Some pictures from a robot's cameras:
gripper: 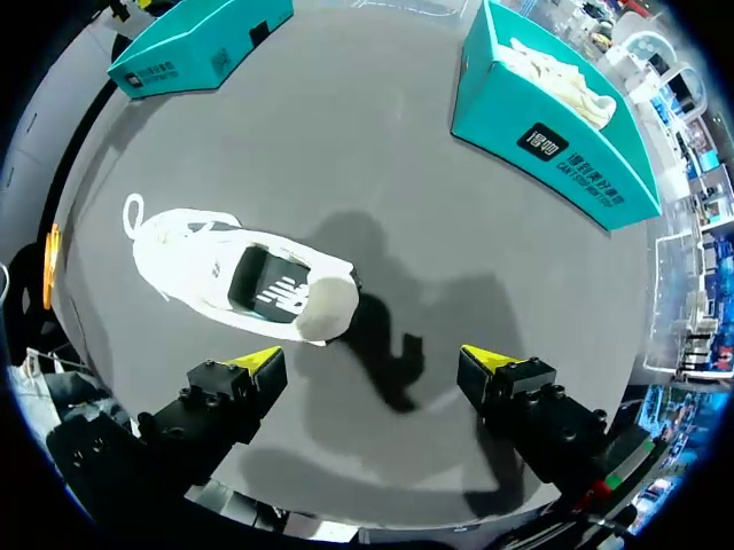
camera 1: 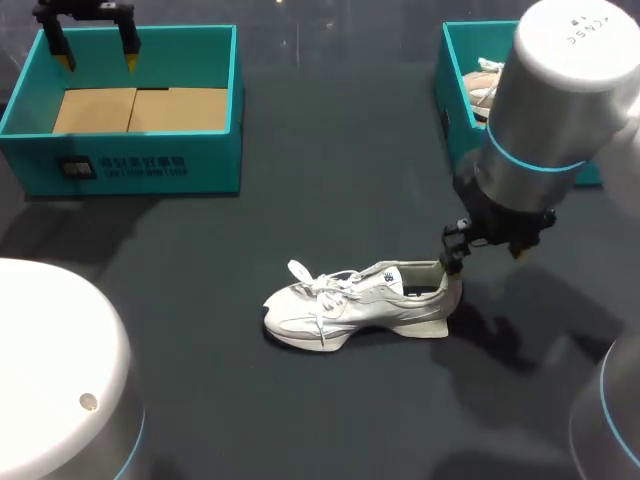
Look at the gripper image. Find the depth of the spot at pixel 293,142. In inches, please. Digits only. 11
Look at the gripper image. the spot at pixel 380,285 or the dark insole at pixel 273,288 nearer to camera dark insole at pixel 273,288
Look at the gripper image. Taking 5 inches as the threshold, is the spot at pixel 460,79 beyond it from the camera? yes
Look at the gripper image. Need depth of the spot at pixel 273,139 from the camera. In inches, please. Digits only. 11
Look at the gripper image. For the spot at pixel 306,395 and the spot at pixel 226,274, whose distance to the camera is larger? spot at pixel 306,395
